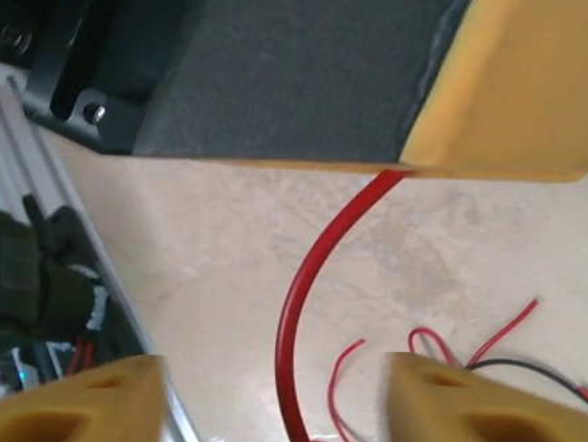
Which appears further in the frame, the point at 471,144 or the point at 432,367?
the point at 432,367

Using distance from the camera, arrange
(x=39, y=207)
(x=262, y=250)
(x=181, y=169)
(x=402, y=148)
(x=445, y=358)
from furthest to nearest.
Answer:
(x=39, y=207)
(x=181, y=169)
(x=262, y=250)
(x=445, y=358)
(x=402, y=148)

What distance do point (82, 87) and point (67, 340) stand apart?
1.304 ft

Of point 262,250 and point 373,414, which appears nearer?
point 373,414

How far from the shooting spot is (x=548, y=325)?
32.6cm

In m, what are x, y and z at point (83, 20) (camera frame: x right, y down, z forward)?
(-0.030, -0.029, 0.073)

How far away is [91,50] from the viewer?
0.250ft

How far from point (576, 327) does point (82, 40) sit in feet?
1.074

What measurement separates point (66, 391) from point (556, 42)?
3.20 inches

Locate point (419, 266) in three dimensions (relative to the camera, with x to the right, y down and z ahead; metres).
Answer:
(0.085, 0.030, 0.365)

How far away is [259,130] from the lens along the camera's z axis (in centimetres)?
6.6

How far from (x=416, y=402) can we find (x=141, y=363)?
0.146 feet

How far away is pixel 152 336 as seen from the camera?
430 mm

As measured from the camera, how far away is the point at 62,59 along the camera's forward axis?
74 millimetres

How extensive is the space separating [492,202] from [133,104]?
32.2 cm

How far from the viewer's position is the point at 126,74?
0.252 ft

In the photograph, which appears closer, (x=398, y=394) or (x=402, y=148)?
(x=402, y=148)

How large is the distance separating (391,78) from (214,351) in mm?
370

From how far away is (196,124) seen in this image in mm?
68

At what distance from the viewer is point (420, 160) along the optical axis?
0.062m

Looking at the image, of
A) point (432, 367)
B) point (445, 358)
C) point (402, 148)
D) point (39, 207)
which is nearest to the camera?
point (402, 148)

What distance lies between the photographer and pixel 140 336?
433 millimetres

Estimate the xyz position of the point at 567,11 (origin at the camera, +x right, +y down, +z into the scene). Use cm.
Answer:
(3.3, -2.5, 6.3)
